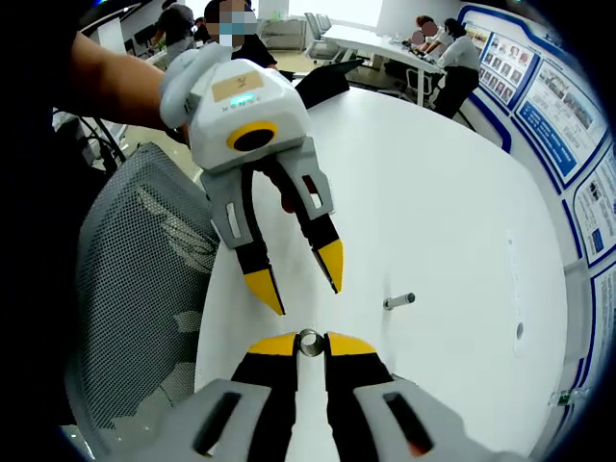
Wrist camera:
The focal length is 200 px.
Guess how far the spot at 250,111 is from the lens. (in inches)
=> About 3.0 in.
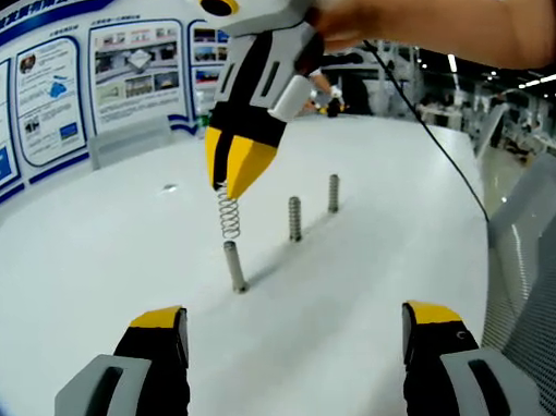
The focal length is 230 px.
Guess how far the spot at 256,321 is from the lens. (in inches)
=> About 7.4 in.
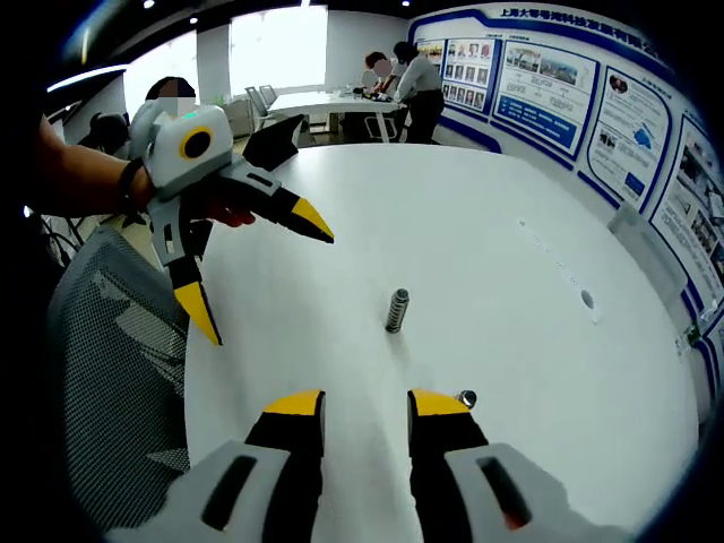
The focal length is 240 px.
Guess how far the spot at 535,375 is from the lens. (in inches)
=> About 8.1 in.
